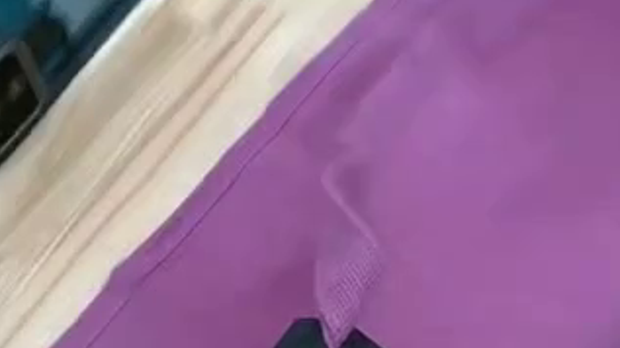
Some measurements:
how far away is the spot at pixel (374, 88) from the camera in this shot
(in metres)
approximately 0.350 m
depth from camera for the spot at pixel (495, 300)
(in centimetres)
approximately 27.9 cm
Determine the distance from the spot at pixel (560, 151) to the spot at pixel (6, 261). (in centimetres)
approximately 27.1 cm
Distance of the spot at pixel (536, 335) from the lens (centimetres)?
approximately 27.1 cm
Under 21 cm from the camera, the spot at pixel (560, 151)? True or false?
false
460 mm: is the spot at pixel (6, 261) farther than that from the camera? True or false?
false
